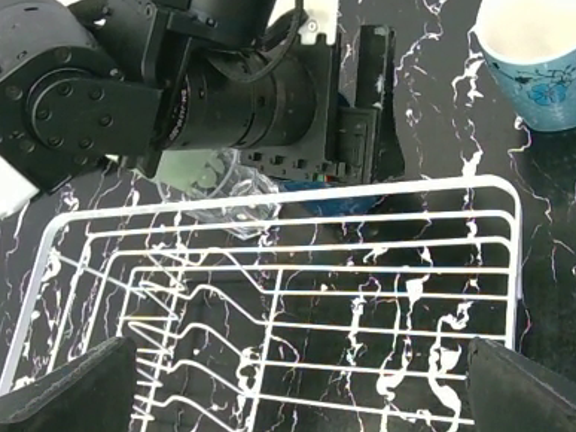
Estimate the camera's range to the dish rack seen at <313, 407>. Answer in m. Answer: About 0.448 m.
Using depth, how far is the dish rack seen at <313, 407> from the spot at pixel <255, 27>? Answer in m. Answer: About 0.290 m.
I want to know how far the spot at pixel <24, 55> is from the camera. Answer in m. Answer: About 0.244 m.
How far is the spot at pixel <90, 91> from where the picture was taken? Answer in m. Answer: About 0.255 m.
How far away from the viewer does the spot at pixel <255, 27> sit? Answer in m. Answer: About 0.292 m.
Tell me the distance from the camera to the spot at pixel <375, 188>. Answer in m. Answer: About 0.371 m.
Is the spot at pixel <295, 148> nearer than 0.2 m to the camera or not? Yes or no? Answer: No.
